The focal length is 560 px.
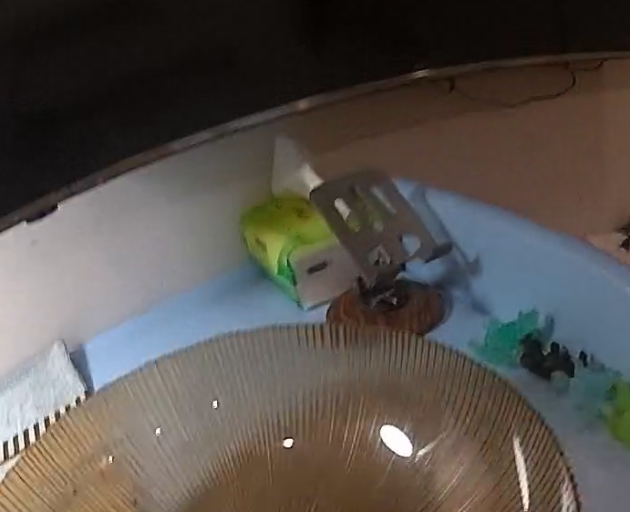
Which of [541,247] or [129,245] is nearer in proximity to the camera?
[541,247]

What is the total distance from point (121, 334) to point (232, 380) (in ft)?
0.78

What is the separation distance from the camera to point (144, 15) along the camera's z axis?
0.36m

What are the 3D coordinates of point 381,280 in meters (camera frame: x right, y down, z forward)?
(0.044, 0.016, 0.377)

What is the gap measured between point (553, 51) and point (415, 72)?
187mm

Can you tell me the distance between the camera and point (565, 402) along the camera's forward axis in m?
0.30

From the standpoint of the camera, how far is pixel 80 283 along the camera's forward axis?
0.49 metres

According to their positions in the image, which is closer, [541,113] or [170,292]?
[170,292]

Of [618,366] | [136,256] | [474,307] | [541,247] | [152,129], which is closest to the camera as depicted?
[618,366]

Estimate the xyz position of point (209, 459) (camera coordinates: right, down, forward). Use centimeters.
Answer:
(-5.8, 10.8, 28.6)

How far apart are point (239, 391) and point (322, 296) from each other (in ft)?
0.58

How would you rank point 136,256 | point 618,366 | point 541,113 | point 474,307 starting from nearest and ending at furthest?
point 618,366
point 474,307
point 136,256
point 541,113

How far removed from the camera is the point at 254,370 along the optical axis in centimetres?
29.8

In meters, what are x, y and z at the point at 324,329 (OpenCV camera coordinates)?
(0.005, 0.040, 0.300)

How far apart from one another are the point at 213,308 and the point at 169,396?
0.674 ft

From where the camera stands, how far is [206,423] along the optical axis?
29.0cm

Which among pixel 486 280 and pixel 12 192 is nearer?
pixel 12 192

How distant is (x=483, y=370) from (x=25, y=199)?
0.31m

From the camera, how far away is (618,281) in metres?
0.29

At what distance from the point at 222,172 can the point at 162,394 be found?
28.2 centimetres

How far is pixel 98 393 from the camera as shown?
0.28 meters

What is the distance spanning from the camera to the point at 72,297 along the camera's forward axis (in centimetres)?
48.7

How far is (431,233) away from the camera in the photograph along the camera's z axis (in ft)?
1.32
